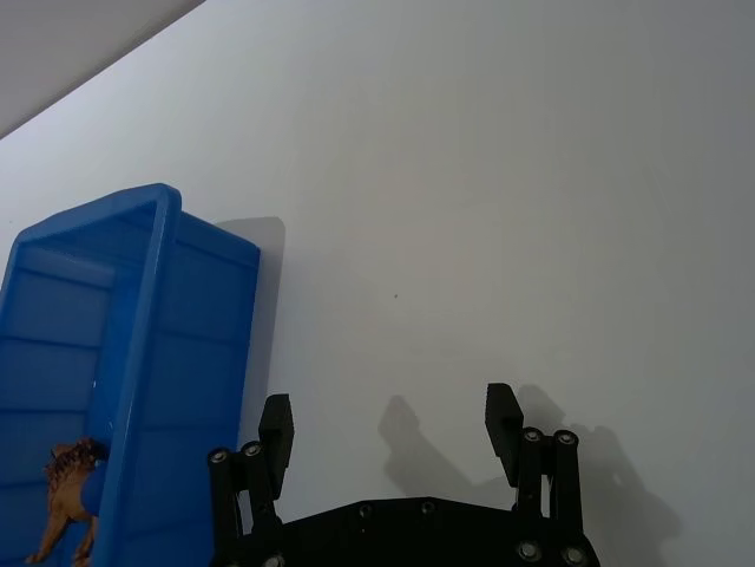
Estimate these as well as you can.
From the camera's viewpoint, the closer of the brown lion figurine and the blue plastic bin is the brown lion figurine.
